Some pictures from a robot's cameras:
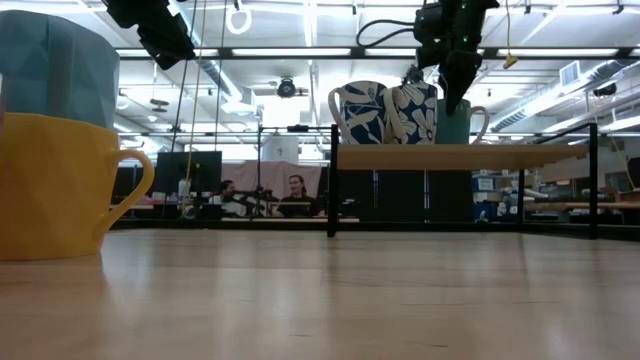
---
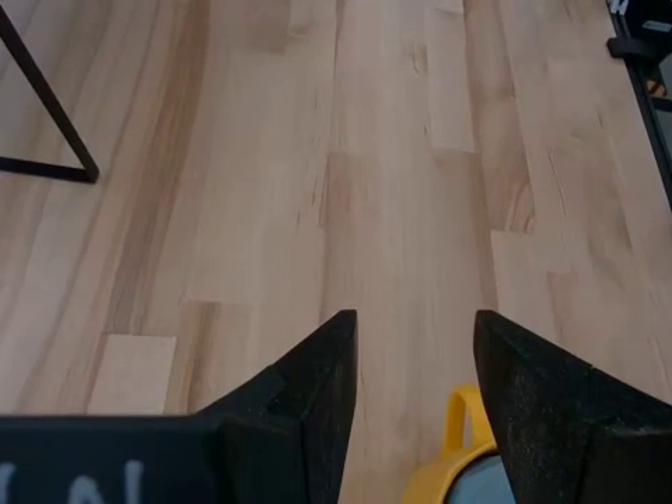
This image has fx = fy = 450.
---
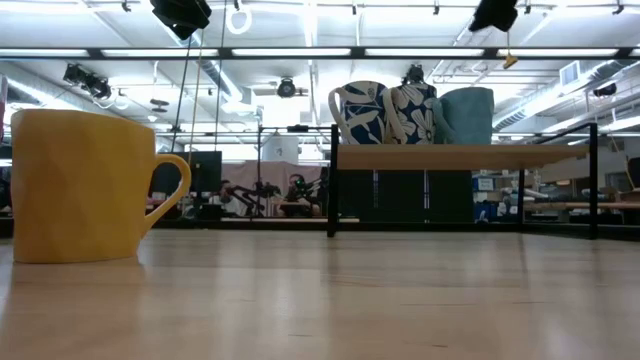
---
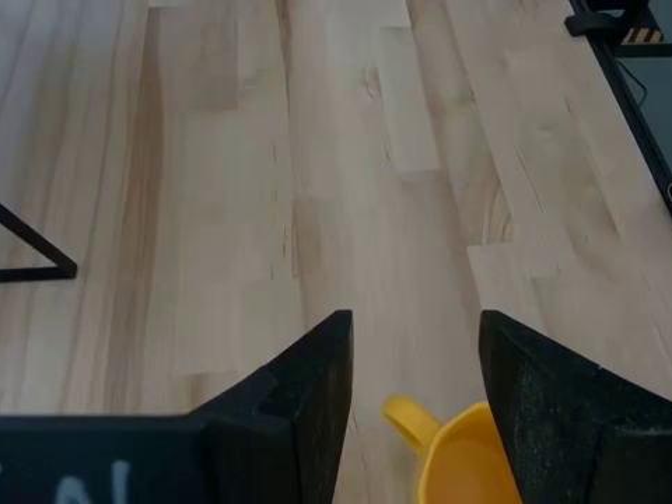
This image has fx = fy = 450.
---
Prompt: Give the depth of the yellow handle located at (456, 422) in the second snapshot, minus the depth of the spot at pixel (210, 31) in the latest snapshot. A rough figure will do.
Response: -23 cm

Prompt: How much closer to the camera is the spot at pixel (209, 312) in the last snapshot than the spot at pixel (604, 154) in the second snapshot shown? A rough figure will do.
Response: 8 cm

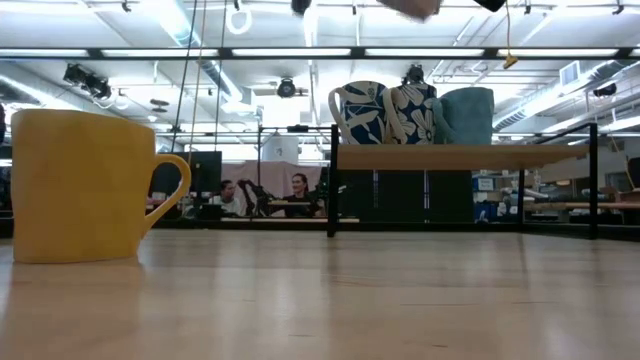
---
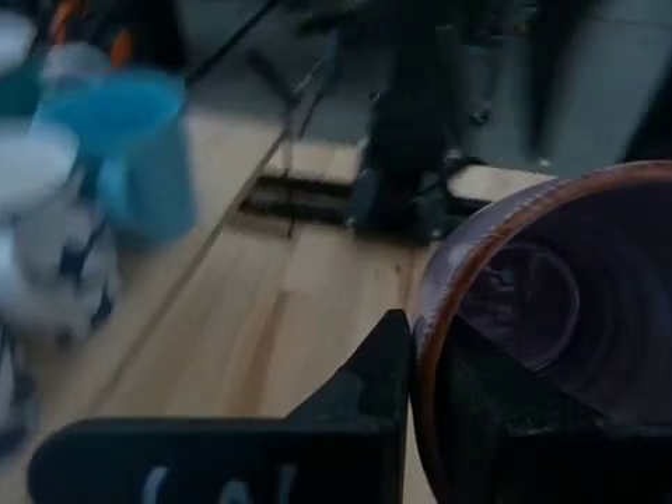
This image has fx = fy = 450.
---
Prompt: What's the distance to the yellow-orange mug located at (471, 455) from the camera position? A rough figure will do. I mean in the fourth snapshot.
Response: 29 cm

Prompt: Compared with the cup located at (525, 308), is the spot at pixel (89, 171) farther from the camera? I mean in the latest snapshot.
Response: Yes

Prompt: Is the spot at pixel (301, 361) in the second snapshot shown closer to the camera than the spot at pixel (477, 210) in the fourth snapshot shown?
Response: Yes

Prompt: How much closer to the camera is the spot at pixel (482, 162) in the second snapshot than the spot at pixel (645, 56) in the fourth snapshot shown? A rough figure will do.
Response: 122 cm

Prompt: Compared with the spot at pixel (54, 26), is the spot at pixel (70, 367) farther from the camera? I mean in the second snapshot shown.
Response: No

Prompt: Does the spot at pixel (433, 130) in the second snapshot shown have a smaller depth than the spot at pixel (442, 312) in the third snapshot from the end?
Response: No

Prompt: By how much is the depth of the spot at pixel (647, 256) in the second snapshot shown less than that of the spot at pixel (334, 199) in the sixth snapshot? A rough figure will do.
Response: 25 cm

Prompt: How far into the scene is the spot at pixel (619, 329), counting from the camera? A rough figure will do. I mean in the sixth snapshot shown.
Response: 13 cm

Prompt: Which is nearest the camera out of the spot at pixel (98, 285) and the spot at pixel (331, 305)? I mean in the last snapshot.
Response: The spot at pixel (98, 285)

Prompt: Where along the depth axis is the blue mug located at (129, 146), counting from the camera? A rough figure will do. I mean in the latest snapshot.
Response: 31 cm

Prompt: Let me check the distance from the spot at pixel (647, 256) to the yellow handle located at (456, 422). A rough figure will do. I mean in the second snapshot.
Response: 26 cm

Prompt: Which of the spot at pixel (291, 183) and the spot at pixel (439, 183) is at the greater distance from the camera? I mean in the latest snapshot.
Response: The spot at pixel (291, 183)

